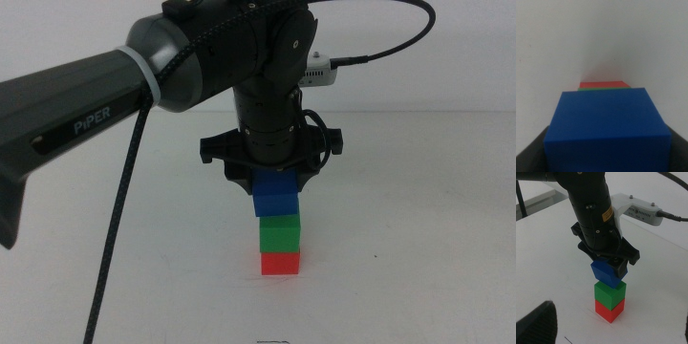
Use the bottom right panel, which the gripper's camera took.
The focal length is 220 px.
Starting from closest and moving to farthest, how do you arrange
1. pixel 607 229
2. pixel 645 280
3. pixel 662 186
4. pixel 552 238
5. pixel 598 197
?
pixel 598 197, pixel 607 229, pixel 645 280, pixel 662 186, pixel 552 238

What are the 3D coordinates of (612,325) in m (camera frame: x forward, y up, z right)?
(0.502, -0.156, 0.025)

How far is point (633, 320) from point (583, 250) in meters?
0.231

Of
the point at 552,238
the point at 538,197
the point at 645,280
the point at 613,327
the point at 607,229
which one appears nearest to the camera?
the point at 607,229

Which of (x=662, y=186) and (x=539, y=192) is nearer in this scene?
(x=662, y=186)

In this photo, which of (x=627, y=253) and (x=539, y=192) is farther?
(x=539, y=192)

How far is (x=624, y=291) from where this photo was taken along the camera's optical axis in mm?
474

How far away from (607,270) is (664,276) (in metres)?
0.279

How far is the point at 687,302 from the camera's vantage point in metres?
0.558

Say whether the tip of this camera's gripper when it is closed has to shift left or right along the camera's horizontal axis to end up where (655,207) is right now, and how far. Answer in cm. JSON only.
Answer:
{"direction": "right", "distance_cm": 7.7}

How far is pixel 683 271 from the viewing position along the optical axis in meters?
0.640

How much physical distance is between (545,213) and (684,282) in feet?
1.830

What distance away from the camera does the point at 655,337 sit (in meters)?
0.485

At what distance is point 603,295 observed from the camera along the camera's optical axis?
0.459m

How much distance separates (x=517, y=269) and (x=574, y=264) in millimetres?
160

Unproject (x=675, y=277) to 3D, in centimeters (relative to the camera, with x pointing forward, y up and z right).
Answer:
(62.1, -5.6, 21.3)

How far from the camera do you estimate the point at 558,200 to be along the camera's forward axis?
103.5cm

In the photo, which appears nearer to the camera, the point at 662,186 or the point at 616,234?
the point at 616,234

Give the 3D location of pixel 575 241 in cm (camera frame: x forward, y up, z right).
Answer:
(72.2, 5.7, -9.0)

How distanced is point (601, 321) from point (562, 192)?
702 mm

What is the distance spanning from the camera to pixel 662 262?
663 mm

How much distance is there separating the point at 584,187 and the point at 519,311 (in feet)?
1.276

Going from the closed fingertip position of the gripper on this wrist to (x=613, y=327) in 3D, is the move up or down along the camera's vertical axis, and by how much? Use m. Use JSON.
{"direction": "down", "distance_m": 0.127}

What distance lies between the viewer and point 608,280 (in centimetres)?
42.2

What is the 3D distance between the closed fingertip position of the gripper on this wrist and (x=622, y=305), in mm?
399

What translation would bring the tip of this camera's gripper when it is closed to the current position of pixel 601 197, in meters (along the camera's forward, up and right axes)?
(0.144, 0.107, -0.012)

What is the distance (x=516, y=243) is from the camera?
0.705 metres
